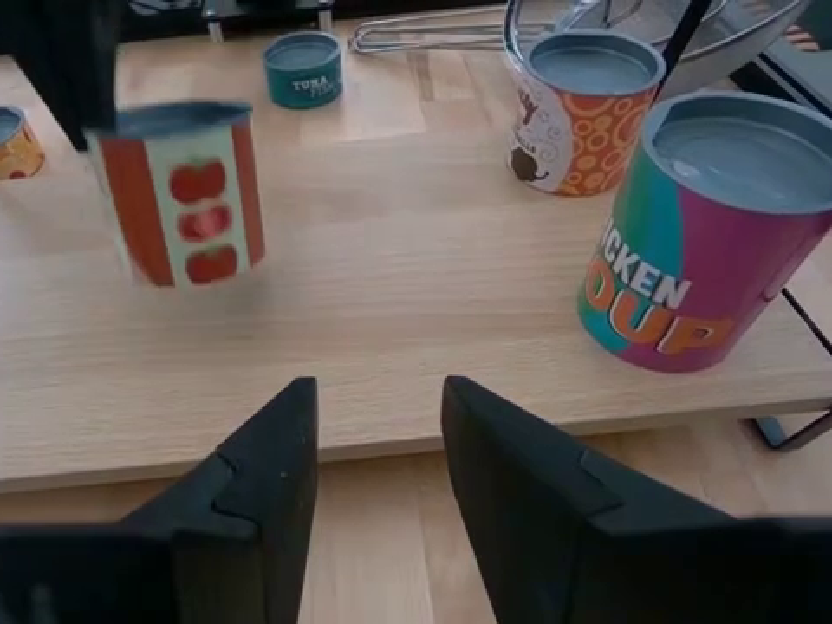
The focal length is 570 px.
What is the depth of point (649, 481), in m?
0.067
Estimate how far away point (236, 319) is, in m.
0.260
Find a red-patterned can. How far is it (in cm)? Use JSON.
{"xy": [175, 155], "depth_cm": 19.6}
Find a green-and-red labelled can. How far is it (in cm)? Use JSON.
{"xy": [749, 172], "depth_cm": 18.4}
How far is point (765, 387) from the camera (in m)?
0.220
